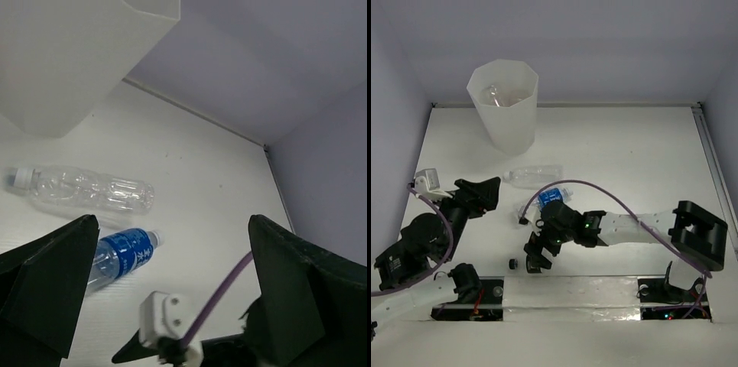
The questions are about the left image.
Which is at a greater distance from the camera, the blue-labelled bottle at [117, 256] or the spot at [357, 63]?
Answer:
The spot at [357, 63]
Ranking the spot at [118, 259] and the spot at [200, 83] by distance from the camera, which comes out farther?
Answer:
The spot at [200, 83]
is the camera less than 100 centimeters away from the spot at [77, 166]
Write 1 for yes and 0 for no.
Answer:
1
Which is closer to where the photo was taken from, the spot at [94, 42] or the spot at [235, 180]?
Answer:
The spot at [94, 42]
The spot at [102, 322] — depth?
Answer:
Around 42.0 centimeters
How far apart, point to point, are the spot at [118, 259] and the spot at [102, 322]?
Answer:
Around 9.4 centimeters
